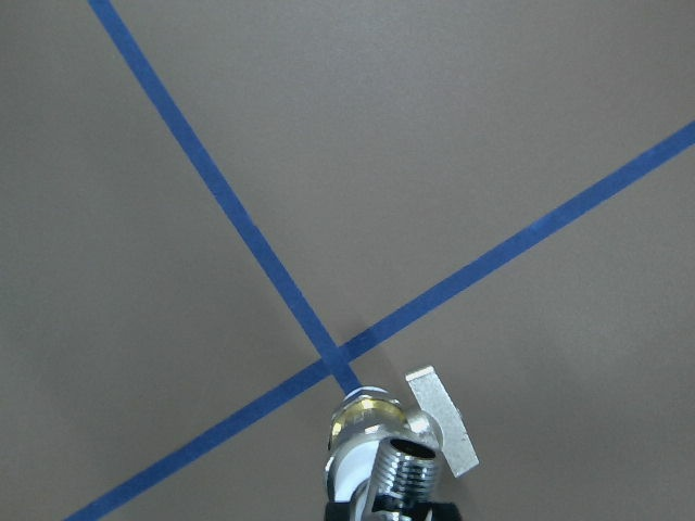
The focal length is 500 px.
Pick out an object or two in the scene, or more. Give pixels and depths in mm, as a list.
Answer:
- pipe (412, 470): 146 mm
- side handle (444, 437): 207 mm

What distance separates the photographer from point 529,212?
0.255 meters

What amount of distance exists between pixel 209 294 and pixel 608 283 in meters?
0.206

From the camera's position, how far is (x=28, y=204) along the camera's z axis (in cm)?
26.8

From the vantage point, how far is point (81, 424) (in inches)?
10.60

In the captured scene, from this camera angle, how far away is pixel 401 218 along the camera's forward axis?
259 mm

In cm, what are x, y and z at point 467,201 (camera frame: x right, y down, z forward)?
(6.1, -2.9, 25.7)

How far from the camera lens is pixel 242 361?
26.4cm

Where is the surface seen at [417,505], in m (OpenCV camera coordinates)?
(0.020, 0.072, 0.146)

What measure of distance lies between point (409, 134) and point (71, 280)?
0.641ft

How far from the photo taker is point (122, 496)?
269 mm

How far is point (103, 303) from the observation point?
0.267 meters

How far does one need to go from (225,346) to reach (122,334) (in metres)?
0.056

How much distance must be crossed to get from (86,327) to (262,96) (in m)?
0.155

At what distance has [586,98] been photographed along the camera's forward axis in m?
0.253
